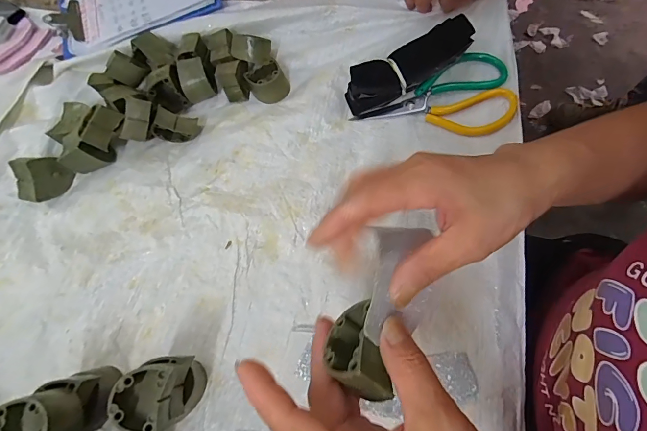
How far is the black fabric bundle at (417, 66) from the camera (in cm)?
43.8
